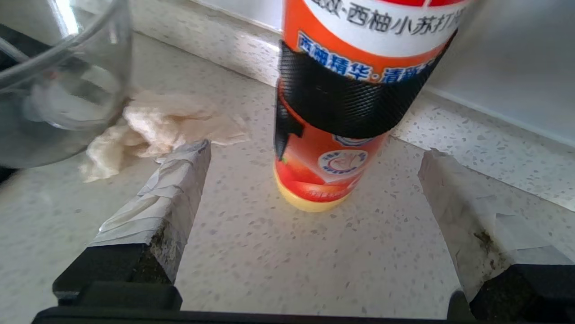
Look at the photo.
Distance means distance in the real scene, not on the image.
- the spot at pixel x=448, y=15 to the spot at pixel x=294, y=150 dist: 7.9 centimetres.
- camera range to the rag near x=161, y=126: 18.7 centimetres.
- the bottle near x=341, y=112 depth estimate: 10.1 centimetres.
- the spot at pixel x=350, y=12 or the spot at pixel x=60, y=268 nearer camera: The spot at pixel x=350, y=12.
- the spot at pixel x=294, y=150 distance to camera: 13.5 centimetres.
